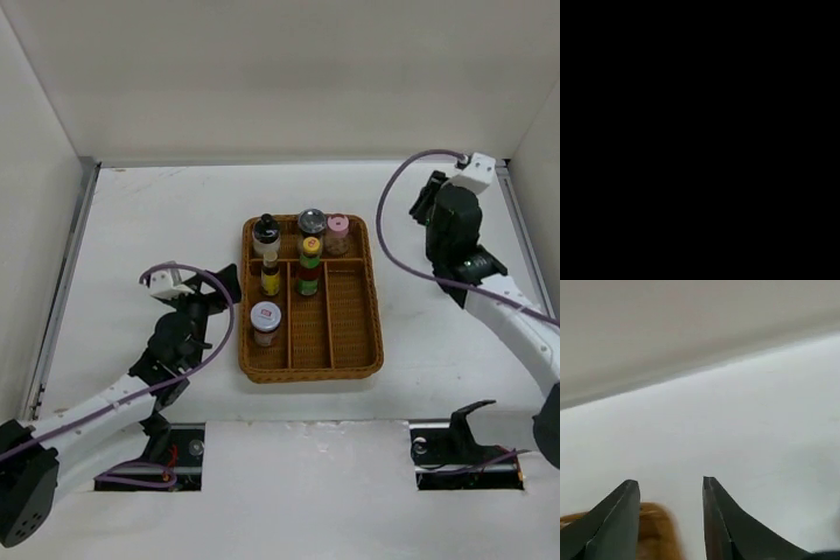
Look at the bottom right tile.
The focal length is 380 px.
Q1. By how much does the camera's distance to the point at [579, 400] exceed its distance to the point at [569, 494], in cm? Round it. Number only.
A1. 10

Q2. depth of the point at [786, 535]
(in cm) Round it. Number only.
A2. 41

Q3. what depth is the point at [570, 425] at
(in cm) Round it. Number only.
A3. 57

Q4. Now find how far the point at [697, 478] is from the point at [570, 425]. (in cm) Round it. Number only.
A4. 23

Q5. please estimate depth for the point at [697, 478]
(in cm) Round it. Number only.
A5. 47

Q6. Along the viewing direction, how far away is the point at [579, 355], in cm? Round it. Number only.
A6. 55

